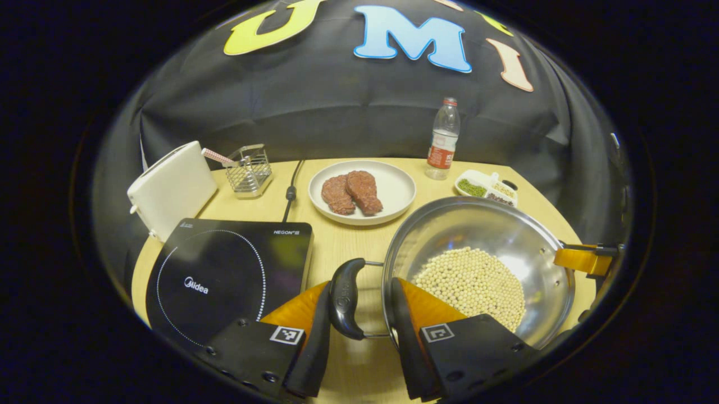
Input: Using depth, how far is point (280, 116) from point (259, 108)? Answer in cm. Reply in plain English.
Output: Approximately 7.6 centimetres.
Input: Estimate the distance that separates point (240, 314) and point (311, 124). Answer in cm. Reply in plain English.
Output: My estimate is 50.6 centimetres.
Input: Of the two, point (501, 257) and point (259, 108), which one is farther back? Reply in plain English.
Output: Point (259, 108) is further.
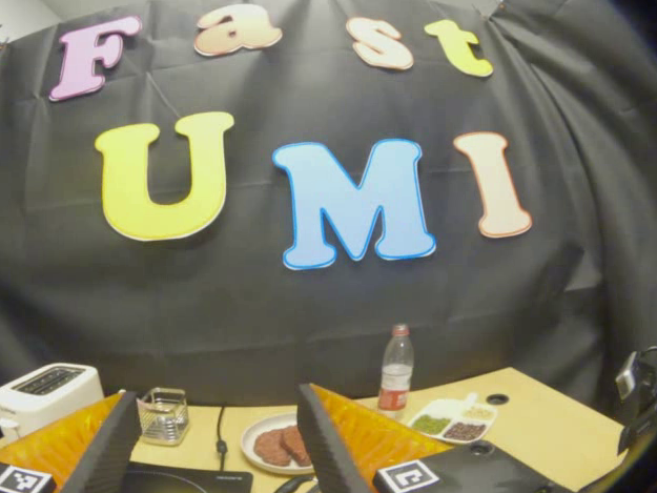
Input: Using depth, how far is point (320, 294) from point (170, 113)? Answer in cm. Reply in plain English.
Output: Approximately 62.8 centimetres.
Input: Estimate the distance that separates point (269, 175) and point (351, 212). Answer in cm. Reply in plain English.
Output: My estimate is 21.6 centimetres.
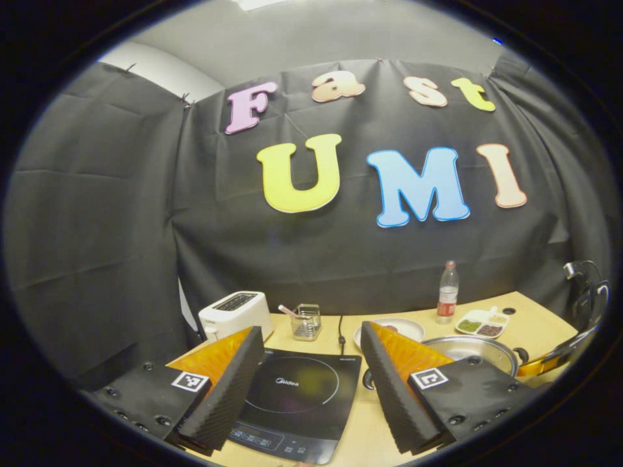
Input: Using depth, how far is point (296, 375) from point (242, 309)? Answer in cm. Reply in plain English.
Output: Approximately 26.7 centimetres.
Input: Estimate the distance that separates point (141, 198) and point (162, 242). Answer in cm. Reply in plain English.
Output: My estimate is 27.0 centimetres.
